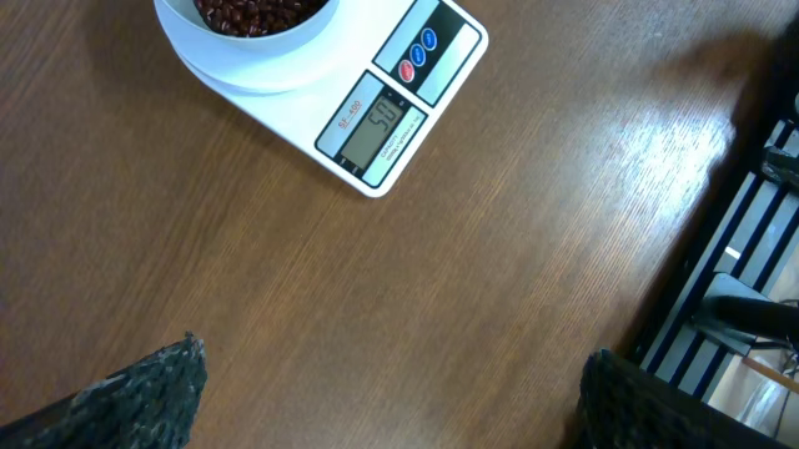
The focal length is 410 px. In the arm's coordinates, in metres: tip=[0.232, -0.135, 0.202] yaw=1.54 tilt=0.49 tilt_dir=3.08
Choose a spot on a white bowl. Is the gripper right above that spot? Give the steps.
White bowl: at (276, 44)
Spot straight below the gripper: (393, 280)
Offset right in the image ≈ -0.069 m
Offset up in the image ≈ 0.144 m
Image right, in the arm's axes = (cos(yaw), sin(yaw)) = (cos(1.54), sin(1.54)) = (0.031, 1.000)
Image up, in the arm's axes = (-sin(yaw), cos(yaw)) = (-1.000, 0.031)
Move = offset right * image right + offset up * image up = -0.069 * (0.031, 1.000) + 0.144 * (-1.000, 0.031) = (-0.146, -0.065) m
Goal = tip + move = (0.232, -0.135) + (-0.146, -0.065) = (0.086, -0.200) m
Length of the move = sqrt((-0.146)^2 + (-0.065)^2) = 0.160 m
Lined up (within 0.02 m)? 0.160 >= 0.02, so no
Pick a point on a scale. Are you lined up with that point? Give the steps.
Scale: at (351, 95)
Spot straight below the gripper: (393, 280)
Offset right in the image ≈ -0.031 m
Offset up in the image ≈ 0.134 m
Image right, in the arm's axes = (cos(yaw), sin(yaw)) = (cos(1.54), sin(1.54)) = (0.031, 1.000)
Image up, in the arm's axes = (-sin(yaw), cos(yaw)) = (-1.000, 0.031)
Move = offset right * image right + offset up * image up = -0.031 * (0.031, 1.000) + 0.134 * (-1.000, 0.031) = (-0.135, -0.027) m
Goal = tip + move = (0.232, -0.135) + (-0.135, -0.027) = (0.097, -0.162) m
Length of the move = sqrt((-0.135)^2 + (-0.027)^2) = 0.138 m
Lined up (within 0.02 m)? 0.138 >= 0.02, so no
